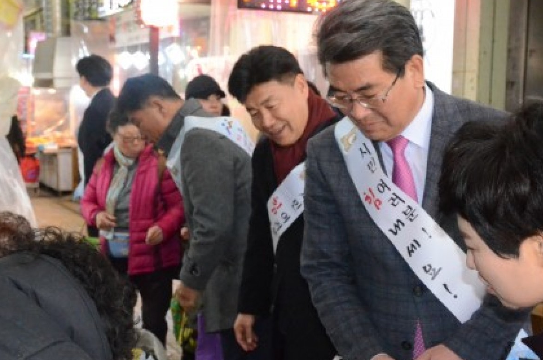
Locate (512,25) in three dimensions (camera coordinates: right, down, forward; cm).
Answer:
(191, -122, 669)

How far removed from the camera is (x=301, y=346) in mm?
2720

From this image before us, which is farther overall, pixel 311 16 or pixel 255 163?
pixel 311 16

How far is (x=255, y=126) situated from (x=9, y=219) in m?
0.91

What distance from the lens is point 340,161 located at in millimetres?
2245

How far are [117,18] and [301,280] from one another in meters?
11.5

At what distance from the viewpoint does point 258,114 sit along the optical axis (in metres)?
2.85

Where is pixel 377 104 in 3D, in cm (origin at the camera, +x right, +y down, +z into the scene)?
(25, -18, 201)

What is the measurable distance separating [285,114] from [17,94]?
7.38 feet

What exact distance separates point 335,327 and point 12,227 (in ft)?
4.11

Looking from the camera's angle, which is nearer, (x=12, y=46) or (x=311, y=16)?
(x=12, y=46)

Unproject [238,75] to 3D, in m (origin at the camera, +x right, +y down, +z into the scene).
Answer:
(-0.11, -0.35, 2.87)

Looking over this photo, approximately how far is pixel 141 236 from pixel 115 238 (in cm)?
28

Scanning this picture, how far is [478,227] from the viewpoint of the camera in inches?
50.2

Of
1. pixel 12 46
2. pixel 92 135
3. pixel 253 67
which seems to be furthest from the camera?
pixel 92 135

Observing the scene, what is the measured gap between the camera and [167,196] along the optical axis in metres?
4.51

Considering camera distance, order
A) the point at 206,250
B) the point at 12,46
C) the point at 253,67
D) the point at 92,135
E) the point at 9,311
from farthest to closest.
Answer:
1. the point at 92,135
2. the point at 12,46
3. the point at 206,250
4. the point at 253,67
5. the point at 9,311

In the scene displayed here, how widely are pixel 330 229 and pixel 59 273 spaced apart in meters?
0.80

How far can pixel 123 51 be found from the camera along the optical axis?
13290 millimetres

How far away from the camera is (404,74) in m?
2.02

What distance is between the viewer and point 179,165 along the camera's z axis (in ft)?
12.3

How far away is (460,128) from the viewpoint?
1796mm
